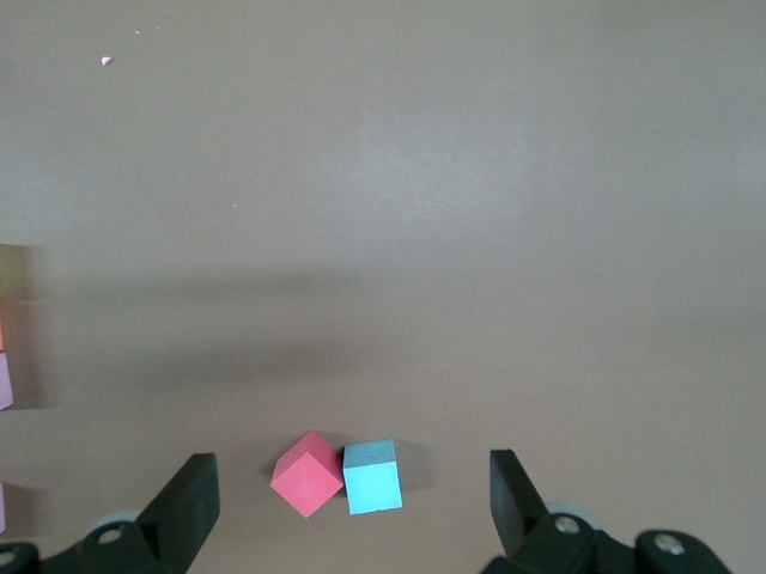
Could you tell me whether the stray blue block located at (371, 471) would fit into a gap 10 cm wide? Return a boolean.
True

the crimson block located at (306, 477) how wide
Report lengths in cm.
About 7.7 cm

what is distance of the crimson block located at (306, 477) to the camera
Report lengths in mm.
About 521 mm

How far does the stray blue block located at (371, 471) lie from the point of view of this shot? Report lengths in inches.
About 20.9 in

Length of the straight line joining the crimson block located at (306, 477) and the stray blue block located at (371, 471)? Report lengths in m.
About 0.073 m

